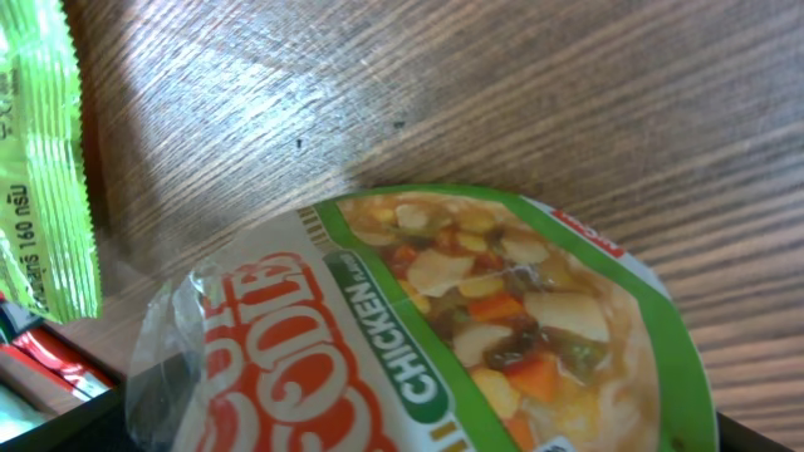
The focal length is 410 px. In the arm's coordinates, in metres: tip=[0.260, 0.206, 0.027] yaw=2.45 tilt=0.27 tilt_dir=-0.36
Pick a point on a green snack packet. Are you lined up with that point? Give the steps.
Green snack packet: at (48, 264)
Going straight down, the gripper lands at: (430, 277)
Offset right in the image: about -0.125 m
Offset up in the image: about -0.001 m
Image right, in the arm's axes = (cos(yaw), sin(yaw)) = (cos(2.45), sin(2.45)) = (-0.770, 0.638)
Image up, in the arm's axes = (-sin(yaw), cos(yaw)) = (-0.638, -0.770)
Move = offset right * image right + offset up * image up = -0.125 * (-0.770, 0.638) + (-0.001) * (-0.638, -0.770) = (0.097, -0.079) m
Goal = tip + move = (0.260, 0.206) + (0.097, -0.079) = (0.357, 0.127) m
Length of the move = sqrt(0.097^2 + (-0.079)^2) = 0.125 m
Lined up (within 0.02 m)? 0.125 >= 0.02, so no
